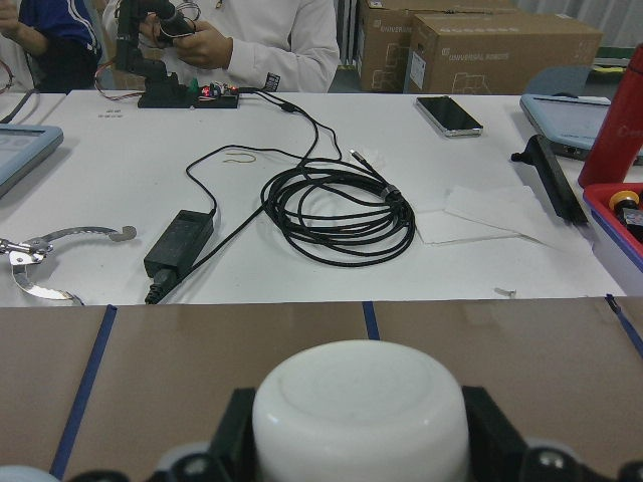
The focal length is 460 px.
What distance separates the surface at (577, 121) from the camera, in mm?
878 millimeters
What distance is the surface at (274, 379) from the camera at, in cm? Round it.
13 centimeters
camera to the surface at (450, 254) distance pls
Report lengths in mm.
624 millimeters
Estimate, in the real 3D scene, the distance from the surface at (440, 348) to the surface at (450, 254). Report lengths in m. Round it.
0.24 meters
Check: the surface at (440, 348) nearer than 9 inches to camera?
no
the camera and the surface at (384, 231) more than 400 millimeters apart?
yes
